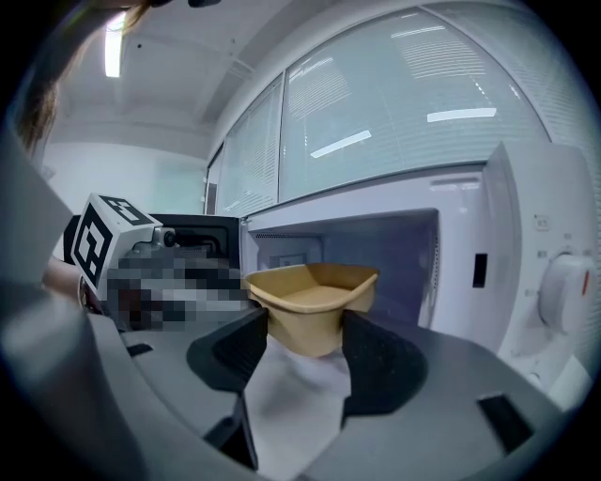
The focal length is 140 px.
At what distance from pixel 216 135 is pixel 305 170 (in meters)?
2.211

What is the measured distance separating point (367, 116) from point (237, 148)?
1.194m

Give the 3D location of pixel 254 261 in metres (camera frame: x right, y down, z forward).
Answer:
(-0.099, 0.042, 0.277)

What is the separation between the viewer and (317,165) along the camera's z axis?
20.84 inches

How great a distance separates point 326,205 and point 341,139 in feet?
1.576

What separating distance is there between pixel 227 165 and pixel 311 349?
1622mm

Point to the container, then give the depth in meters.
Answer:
(315,299), 0.150 meters

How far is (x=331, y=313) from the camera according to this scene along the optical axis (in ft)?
0.277

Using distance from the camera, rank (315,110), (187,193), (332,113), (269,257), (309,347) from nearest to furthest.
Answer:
(309,347)
(269,257)
(332,113)
(315,110)
(187,193)

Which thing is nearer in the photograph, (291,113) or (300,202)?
(300,202)

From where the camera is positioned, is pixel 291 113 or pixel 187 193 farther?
pixel 187 193

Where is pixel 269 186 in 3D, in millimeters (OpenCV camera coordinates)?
(-185, -298, 736)

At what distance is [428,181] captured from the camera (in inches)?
3.19

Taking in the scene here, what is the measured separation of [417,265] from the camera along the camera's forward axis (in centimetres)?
27.8

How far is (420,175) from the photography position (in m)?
0.084

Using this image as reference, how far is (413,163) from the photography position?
310 mm

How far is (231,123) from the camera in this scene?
50.02 inches

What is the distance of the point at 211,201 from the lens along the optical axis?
1.948m

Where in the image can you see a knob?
[567,291]
